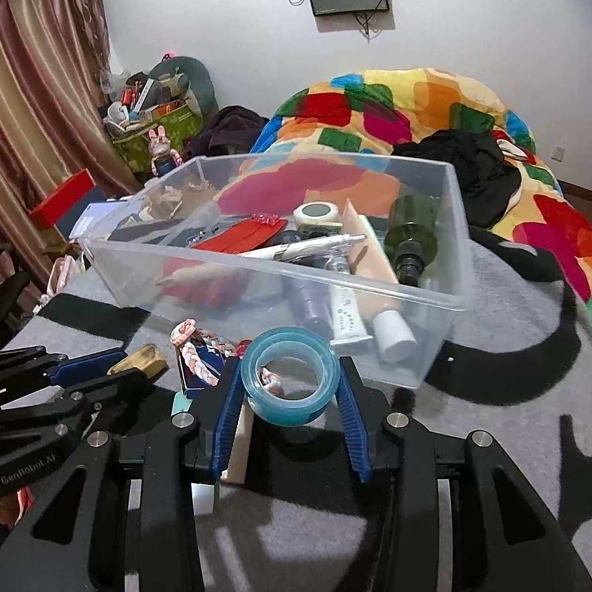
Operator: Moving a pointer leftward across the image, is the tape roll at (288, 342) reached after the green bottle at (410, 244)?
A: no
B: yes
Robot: B: yes
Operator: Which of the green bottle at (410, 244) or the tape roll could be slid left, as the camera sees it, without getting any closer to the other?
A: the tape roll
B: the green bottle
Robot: A: the tape roll
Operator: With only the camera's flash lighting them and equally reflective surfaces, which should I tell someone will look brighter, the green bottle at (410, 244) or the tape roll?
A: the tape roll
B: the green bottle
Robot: A: the tape roll
